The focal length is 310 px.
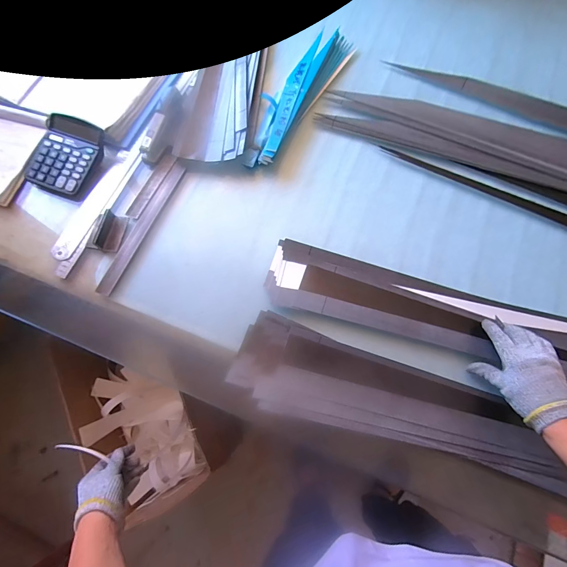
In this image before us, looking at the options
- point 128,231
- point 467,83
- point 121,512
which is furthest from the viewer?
point 467,83

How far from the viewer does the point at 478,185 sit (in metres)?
0.621

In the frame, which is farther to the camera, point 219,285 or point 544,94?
point 544,94

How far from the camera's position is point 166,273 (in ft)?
1.850

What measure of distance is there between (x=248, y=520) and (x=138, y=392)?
0.623 meters

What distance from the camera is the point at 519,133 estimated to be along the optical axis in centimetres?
62.8

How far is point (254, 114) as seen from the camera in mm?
682

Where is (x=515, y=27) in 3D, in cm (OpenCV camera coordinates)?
(60.9, -67.1, 81.8)

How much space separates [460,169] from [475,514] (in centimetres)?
94.3

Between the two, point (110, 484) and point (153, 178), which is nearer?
point (110, 484)

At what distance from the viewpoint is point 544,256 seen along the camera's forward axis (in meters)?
0.579

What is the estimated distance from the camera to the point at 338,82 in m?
0.728

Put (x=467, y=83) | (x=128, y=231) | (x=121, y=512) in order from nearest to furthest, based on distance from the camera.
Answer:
(x=121, y=512) → (x=128, y=231) → (x=467, y=83)

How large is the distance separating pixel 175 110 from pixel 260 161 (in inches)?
8.68

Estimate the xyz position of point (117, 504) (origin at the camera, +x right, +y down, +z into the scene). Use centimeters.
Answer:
(-23.5, 31.4, 44.3)

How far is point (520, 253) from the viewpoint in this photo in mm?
580

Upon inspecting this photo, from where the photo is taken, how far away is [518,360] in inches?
16.91

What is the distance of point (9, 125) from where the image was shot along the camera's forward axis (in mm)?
664

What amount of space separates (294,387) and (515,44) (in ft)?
3.307

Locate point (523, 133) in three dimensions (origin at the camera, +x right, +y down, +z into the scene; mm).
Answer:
(481, -301, 626)

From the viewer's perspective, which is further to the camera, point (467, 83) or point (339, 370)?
point (467, 83)

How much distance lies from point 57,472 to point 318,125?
146.9 centimetres

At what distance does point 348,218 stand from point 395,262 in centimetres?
12.6
